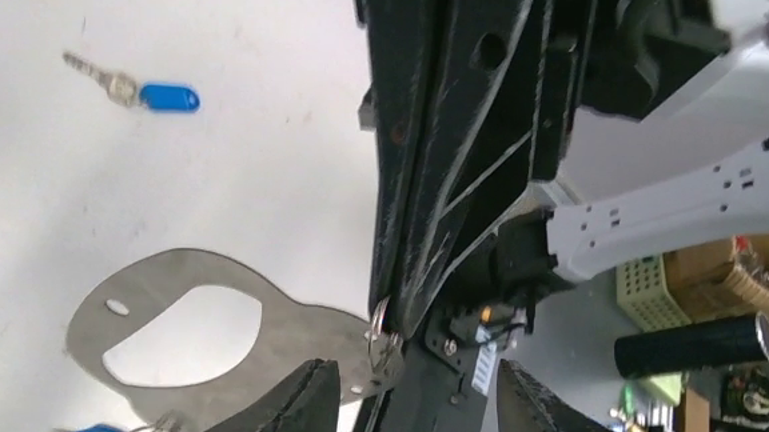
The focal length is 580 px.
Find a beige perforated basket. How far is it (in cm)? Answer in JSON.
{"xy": [648, 304], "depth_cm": 89.0}
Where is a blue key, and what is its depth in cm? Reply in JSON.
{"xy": [164, 98], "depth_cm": 45.5}
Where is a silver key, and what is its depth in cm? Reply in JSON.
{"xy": [116, 82], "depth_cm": 43.4}
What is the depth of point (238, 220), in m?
0.483
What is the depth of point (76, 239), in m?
0.393
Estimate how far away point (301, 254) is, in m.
0.522
